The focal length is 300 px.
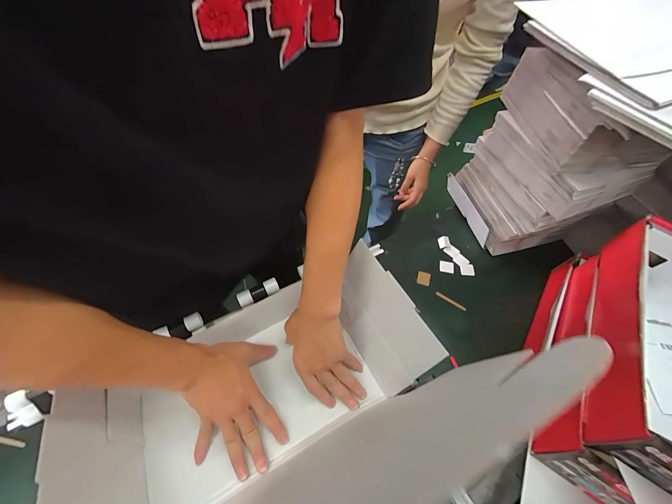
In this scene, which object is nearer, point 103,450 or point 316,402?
point 103,450

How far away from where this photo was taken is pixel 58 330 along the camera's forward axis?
24.5 centimetres

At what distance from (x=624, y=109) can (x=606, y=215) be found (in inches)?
10.79

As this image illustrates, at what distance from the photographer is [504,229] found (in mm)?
537

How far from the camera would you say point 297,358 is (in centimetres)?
40.5

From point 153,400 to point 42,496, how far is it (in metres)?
0.199

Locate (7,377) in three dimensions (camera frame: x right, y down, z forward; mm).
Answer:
(-243, 93, 218)

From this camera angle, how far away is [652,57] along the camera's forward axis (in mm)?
746

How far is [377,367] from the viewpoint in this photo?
0.436 meters

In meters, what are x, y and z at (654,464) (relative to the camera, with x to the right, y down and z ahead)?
(0.267, 0.178, 0.247)

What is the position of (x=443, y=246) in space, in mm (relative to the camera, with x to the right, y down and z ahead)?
(221, -11, 604)

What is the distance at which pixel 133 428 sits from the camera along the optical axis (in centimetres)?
40.5

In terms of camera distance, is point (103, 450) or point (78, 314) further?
point (103, 450)

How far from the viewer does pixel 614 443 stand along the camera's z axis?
10.29 inches

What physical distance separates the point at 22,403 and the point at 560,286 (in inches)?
31.27

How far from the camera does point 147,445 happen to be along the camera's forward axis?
0.405 meters

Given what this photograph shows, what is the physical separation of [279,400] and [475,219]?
1.568 ft

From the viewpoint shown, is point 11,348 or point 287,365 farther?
point 287,365

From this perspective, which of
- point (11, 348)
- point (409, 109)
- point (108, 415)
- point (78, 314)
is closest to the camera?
point (11, 348)

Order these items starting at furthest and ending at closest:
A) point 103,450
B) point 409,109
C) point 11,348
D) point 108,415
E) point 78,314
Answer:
1. point 409,109
2. point 108,415
3. point 103,450
4. point 78,314
5. point 11,348

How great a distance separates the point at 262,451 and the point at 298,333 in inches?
6.35

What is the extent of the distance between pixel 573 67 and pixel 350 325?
1.471ft

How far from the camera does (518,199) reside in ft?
1.620
